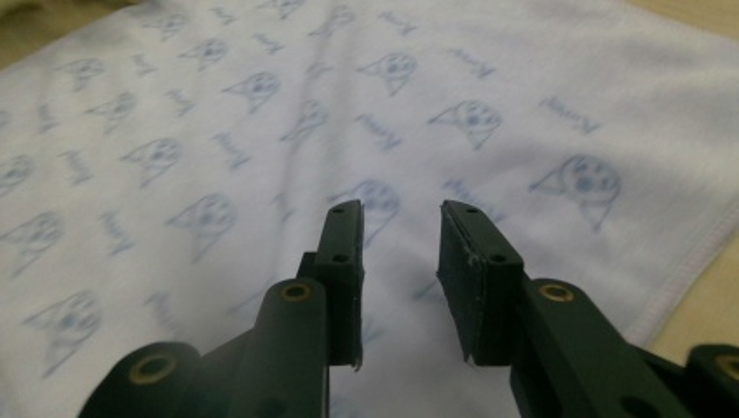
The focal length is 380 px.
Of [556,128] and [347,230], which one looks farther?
[556,128]

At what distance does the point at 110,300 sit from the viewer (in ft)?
0.465

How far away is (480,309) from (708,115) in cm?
14.2

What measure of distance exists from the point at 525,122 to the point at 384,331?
10.2 centimetres

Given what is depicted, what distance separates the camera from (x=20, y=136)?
0.204m

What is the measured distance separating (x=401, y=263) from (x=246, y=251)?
59mm

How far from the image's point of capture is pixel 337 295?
2.96 inches

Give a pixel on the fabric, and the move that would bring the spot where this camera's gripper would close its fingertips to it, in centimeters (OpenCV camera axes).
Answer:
[262,112], offset (-6.1, -5.4, 7.3)

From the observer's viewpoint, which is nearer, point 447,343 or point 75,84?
point 447,343

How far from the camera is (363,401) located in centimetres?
11.2

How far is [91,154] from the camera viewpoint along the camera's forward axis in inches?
7.40

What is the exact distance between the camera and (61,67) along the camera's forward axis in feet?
0.780

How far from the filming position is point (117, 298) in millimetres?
141

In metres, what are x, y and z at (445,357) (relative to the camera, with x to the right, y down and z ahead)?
(0.023, 0.045, 0.114)

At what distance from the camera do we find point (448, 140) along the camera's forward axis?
15.8cm

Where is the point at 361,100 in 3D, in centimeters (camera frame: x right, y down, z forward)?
(-0.3, -5.1, 17.9)

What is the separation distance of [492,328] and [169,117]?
189 millimetres

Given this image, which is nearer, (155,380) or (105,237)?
(155,380)
